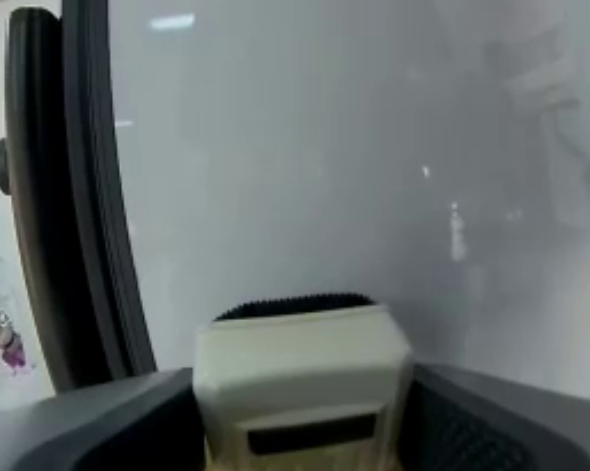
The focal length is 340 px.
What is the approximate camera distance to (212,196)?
0.124m

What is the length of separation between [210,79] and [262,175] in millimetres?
41

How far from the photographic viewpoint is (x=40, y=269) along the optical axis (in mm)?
110

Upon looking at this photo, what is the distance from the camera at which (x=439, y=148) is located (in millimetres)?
139

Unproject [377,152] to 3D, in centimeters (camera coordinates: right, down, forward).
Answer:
(3.4, -3.3, 13.7)

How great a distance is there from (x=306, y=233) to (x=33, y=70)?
0.393 feet

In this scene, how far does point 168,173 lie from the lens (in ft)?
0.391

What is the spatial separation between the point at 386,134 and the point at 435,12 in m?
0.063

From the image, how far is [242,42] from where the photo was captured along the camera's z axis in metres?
0.117

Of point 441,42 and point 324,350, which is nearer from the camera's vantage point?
point 324,350

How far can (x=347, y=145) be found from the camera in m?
0.136

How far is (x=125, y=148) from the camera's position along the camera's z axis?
0.115 m

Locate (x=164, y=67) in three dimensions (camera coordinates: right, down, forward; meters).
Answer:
(-0.049, -0.061, 0.113)

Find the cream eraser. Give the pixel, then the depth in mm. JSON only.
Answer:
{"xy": [301, 400], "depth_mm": 89}

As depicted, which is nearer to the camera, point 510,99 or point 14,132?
point 14,132

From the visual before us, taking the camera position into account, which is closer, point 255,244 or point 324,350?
point 324,350

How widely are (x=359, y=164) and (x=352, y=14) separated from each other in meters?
0.063

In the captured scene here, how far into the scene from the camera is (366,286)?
145 mm
